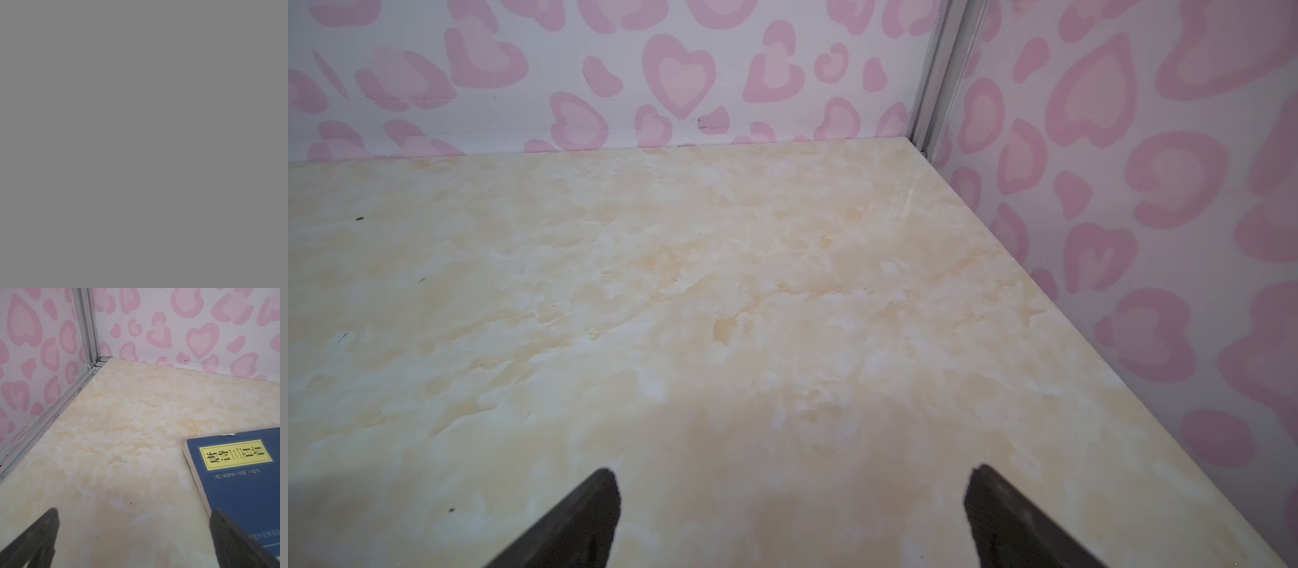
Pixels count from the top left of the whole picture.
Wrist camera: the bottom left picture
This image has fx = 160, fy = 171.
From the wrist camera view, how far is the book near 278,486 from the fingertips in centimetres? ~19.6 centimeters
